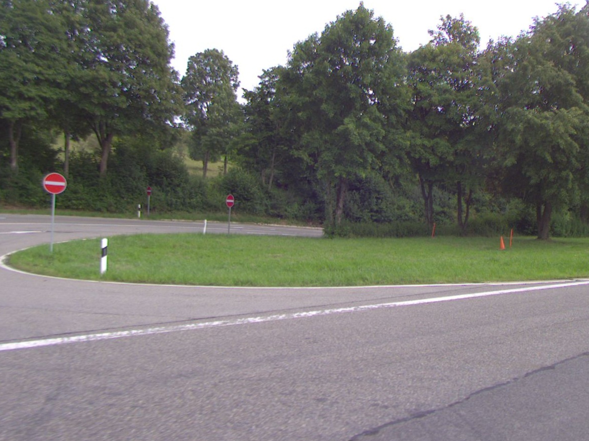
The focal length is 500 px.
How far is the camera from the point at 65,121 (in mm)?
40198

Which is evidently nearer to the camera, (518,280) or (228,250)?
(518,280)

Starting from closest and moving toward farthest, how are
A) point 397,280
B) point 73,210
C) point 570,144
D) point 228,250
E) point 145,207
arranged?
point 397,280, point 228,250, point 570,144, point 73,210, point 145,207

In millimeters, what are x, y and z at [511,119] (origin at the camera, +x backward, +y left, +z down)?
(-28145, -12496, -5619)

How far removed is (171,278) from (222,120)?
60.9 meters

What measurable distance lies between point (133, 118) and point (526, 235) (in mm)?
31206

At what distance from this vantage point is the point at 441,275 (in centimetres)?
1313

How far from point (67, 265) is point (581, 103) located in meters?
27.3

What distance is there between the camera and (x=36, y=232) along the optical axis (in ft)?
85.5

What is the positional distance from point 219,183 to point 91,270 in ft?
114

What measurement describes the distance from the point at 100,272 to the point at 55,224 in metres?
18.5

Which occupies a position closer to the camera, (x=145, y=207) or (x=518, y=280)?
(x=518, y=280)

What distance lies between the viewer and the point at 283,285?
39.4 ft

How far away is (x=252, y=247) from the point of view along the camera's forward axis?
2319 cm

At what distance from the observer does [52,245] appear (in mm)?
20943

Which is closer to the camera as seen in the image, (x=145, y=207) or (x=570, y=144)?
(x=570, y=144)

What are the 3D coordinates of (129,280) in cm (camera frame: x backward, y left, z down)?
(-1323, 423, 149)

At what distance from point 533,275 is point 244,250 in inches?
487

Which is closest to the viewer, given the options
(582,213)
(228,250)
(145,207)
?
(228,250)

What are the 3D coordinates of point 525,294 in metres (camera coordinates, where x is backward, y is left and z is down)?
(-10.22, -4.86, 1.50)

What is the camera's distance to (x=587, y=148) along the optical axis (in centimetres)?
2700

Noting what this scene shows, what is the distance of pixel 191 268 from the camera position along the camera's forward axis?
51.1 feet

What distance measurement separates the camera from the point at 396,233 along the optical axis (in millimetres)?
35133
